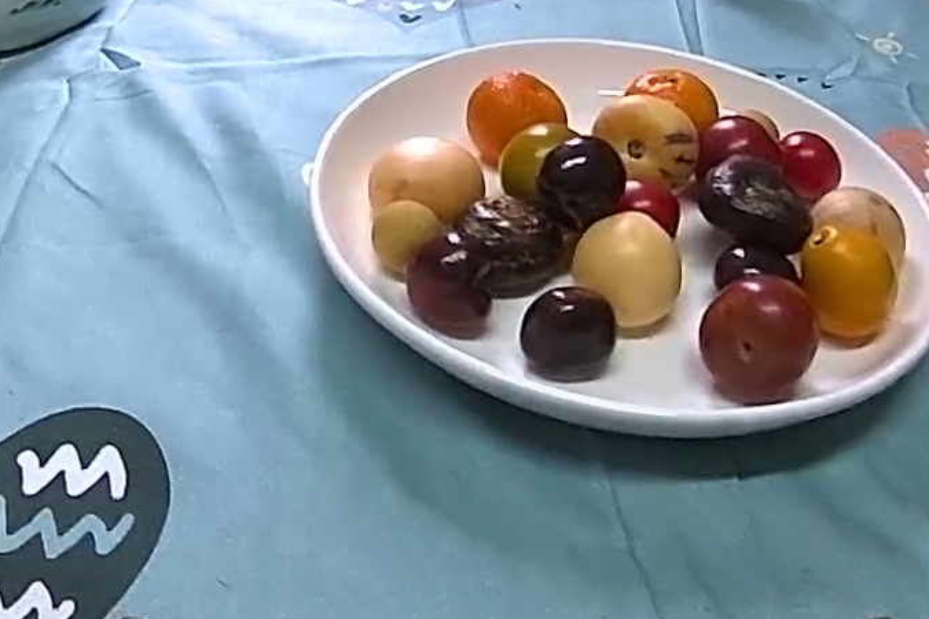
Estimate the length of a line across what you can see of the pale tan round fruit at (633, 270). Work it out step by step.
True size: about 3.9 cm
Endpoints: (593, 226), (669, 309)
Size in the image = sqrt((669 - 593)^2 + (309 - 226)^2) = 113 px
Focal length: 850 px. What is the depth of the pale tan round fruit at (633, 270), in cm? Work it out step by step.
Distance = focal length * true size / size in the image = 850 * 3.9 / 113 = 29.3 cm
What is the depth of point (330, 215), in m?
0.298
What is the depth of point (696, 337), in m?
0.298
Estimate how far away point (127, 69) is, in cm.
44.2
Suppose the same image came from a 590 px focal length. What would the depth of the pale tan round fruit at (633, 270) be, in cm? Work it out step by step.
Distance = focal length * true size / size in the image = 590 * 3.9 / 113 = 20.4 cm
